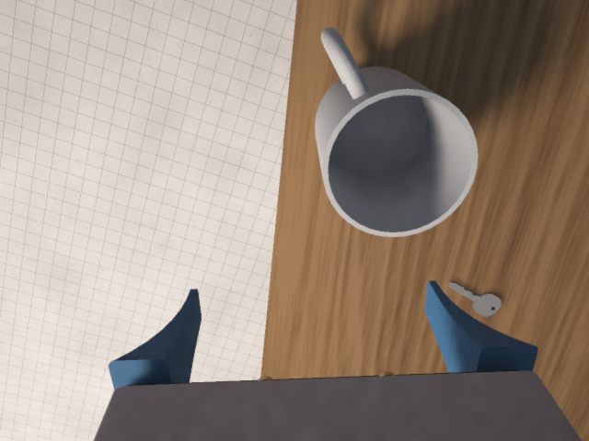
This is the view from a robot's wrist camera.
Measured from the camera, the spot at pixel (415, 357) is 430 millimetres away.
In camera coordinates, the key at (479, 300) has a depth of 399 millimetres.
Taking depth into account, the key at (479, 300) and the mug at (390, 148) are 161 millimetres apart.
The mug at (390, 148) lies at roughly 343 millimetres from the camera.
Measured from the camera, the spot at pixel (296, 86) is 328 millimetres away.
